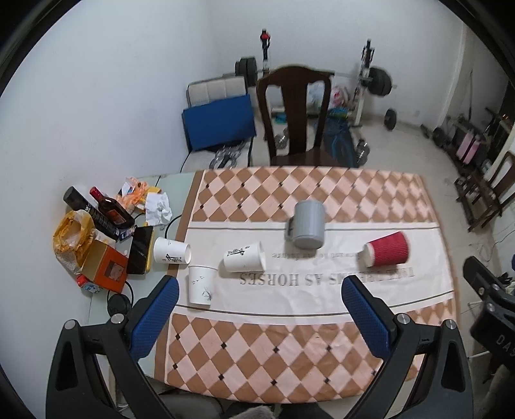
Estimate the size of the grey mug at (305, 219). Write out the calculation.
True size ≈ 13.1 cm
Opposite edges: (304, 250), (307, 199)
Size in the image = √((307 - 304)² + (250 - 199)²) = 51 px
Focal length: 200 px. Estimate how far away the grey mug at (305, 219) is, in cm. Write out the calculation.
Distance = focal length × true size / size in the image = 200 × 13.1 / 51 = 51.4 cm
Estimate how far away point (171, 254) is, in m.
0.484
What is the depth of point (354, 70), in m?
1.590
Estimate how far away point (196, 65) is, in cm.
114.6
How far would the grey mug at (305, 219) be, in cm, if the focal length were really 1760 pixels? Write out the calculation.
Distance = focal length × true size / size in the image = 1760 × 13.1 / 51 = 452.1 cm
